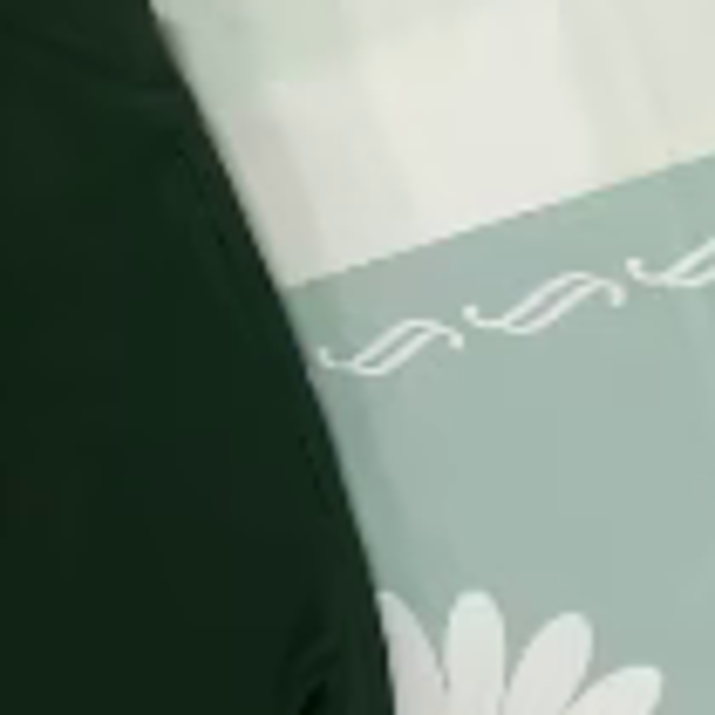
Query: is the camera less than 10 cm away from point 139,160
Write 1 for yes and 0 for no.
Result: 0
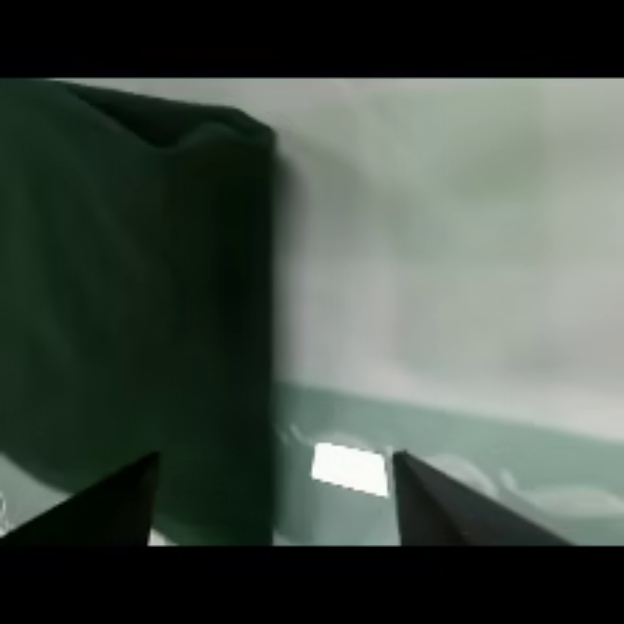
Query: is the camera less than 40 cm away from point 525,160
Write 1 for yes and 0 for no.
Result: 1
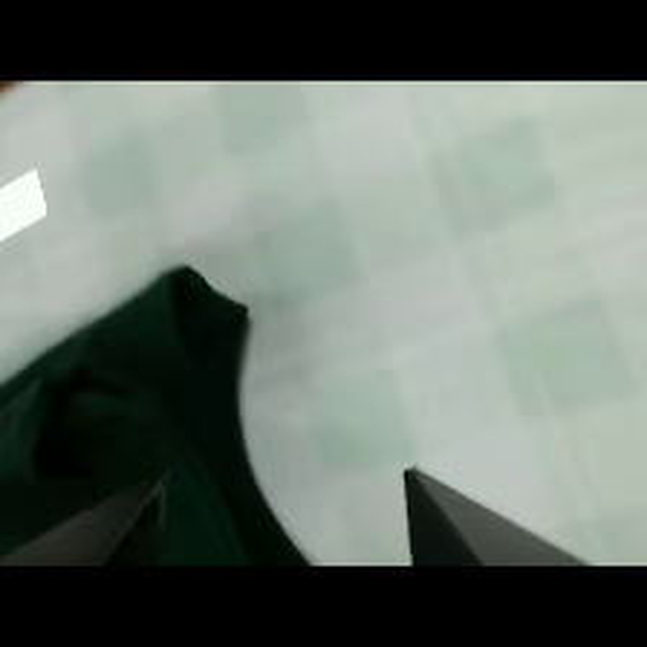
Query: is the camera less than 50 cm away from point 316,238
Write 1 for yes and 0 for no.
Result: 1
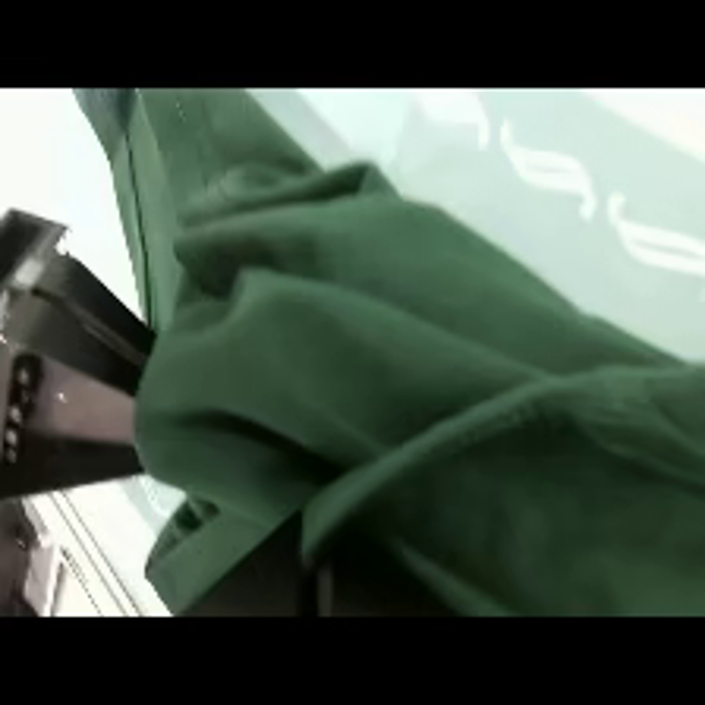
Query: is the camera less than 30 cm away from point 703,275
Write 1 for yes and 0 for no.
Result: 1
